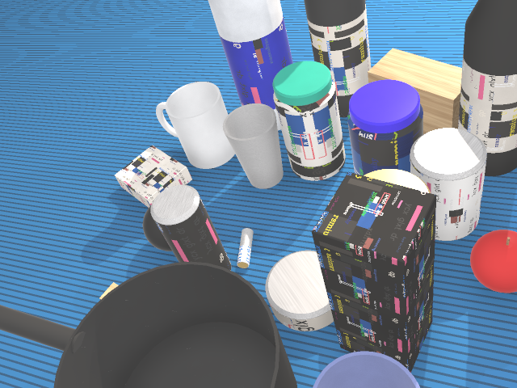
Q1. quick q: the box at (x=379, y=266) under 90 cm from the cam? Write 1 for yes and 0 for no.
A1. 1

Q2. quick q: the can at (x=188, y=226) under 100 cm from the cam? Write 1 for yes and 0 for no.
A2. 1

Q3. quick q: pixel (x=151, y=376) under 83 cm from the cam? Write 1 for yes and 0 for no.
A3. 1

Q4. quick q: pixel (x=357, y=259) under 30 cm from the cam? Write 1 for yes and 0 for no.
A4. 0

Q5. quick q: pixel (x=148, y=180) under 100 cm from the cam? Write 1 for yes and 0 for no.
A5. 1

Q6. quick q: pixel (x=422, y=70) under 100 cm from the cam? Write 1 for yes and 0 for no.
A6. 1

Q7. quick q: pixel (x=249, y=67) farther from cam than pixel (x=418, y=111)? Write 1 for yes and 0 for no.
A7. 1

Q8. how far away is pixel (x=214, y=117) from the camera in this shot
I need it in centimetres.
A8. 71.1

